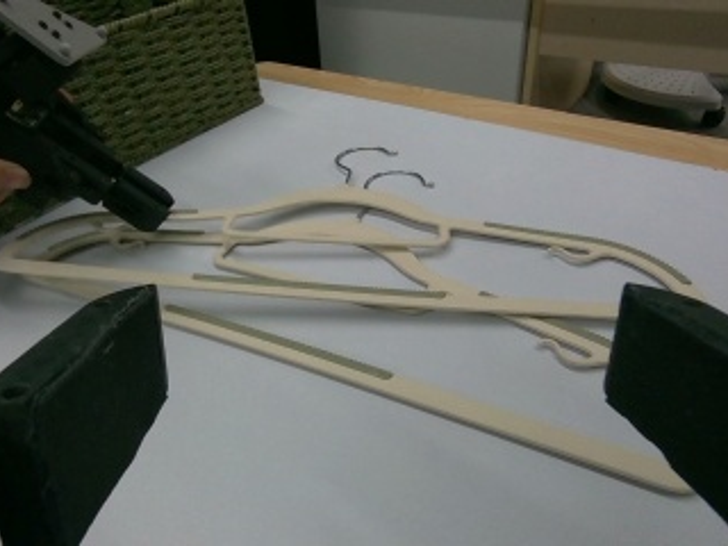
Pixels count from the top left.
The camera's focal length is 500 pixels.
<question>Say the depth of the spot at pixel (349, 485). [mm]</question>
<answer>Around 209 millimeters.</answer>
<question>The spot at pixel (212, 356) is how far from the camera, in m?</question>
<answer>Around 0.271 meters.</answer>
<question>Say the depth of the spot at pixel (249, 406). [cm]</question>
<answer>Around 24.4 centimeters.</answer>
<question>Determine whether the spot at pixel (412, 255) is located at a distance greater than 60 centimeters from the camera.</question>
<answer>No.</answer>
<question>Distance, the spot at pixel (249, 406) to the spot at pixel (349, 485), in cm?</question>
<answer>Around 6.6 centimeters.</answer>
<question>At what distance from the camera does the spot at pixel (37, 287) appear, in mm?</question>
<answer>Around 333 millimeters.</answer>
